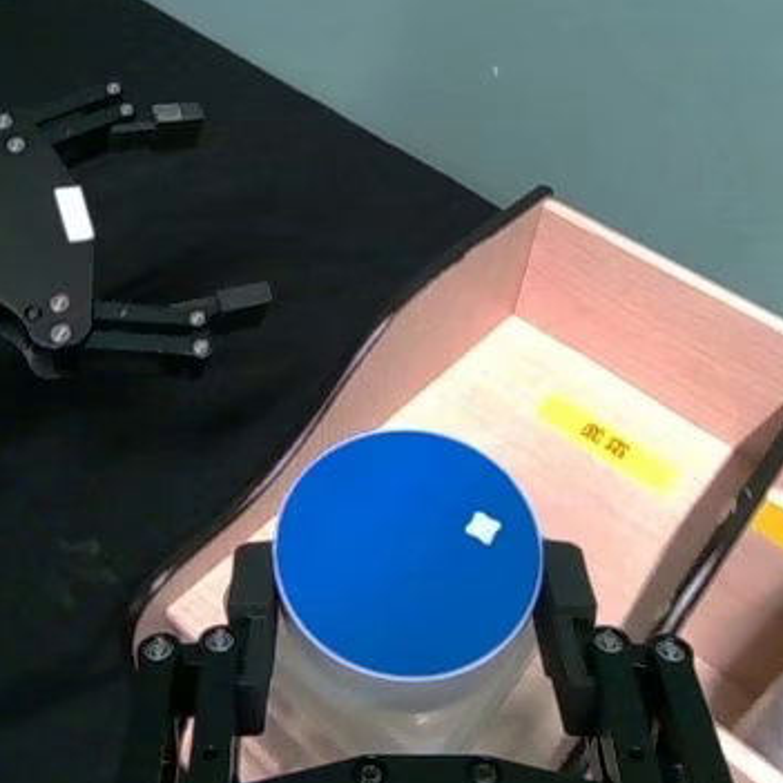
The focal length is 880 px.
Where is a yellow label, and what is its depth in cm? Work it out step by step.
Position in the image: (612, 445)
Edges: (543, 403), (677, 484)
Size in the image = √((677 − 543)² + (484 − 403)²) = 157 px
True size ≈ 5.1 cm
Distance from the camera = focal length × true size / size in the image = 880 × 5.1 / 157 = 28.6 cm
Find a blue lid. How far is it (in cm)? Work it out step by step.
Position in the image: (404, 543)
Edges: (275, 555), (540, 555)
Size in the image = 540 − 275 = 265 px
True size ≈ 4.5 cm
Distance from the camera = focal length × true size / size in the image = 880 × 4.5 / 265 = 14.9 cm
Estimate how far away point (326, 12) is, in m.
0.573
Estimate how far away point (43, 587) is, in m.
0.326
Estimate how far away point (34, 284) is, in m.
0.262
